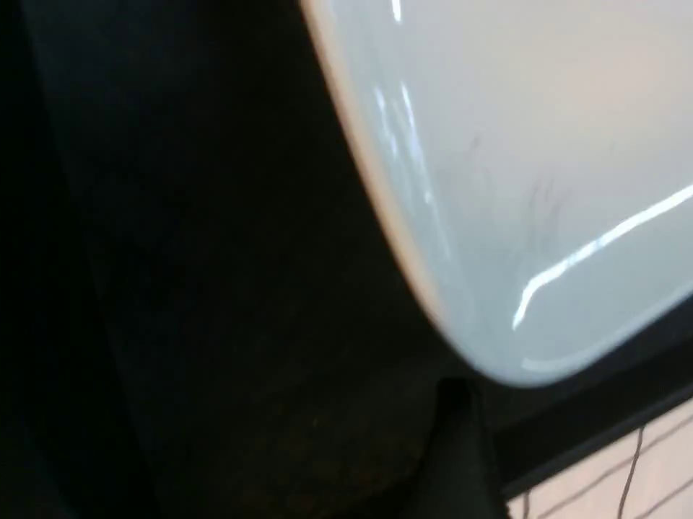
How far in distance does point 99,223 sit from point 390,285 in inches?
2.08

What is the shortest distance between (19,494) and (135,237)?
0.043m

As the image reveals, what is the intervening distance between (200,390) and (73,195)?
3.9 centimetres

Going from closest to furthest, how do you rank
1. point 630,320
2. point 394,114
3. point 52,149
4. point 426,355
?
point 52,149, point 394,114, point 426,355, point 630,320

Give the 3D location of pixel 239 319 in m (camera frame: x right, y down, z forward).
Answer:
(-0.018, 0.010, 0.110)

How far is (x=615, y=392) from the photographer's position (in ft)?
0.560

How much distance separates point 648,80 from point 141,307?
0.111 meters

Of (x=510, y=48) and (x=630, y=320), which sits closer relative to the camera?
(x=510, y=48)

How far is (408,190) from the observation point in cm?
11.7

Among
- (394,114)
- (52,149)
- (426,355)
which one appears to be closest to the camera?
(52,149)

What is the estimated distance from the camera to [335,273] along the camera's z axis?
4.54 inches

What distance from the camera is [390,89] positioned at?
0.353 feet

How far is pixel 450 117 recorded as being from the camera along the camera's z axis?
115mm

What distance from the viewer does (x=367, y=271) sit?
11.9 cm

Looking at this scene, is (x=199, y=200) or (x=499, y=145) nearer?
(x=199, y=200)

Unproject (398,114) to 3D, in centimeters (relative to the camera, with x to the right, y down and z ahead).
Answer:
(0.9, -2.4, 11.0)

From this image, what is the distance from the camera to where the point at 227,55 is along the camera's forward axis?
0.304 ft

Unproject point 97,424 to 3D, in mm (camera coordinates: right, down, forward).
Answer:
(-38, 25, 103)

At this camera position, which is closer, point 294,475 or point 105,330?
point 105,330

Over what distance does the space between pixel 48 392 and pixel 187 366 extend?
0.020 m

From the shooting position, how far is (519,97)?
120mm

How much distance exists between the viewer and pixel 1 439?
0.317 ft

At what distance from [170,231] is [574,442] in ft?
0.382
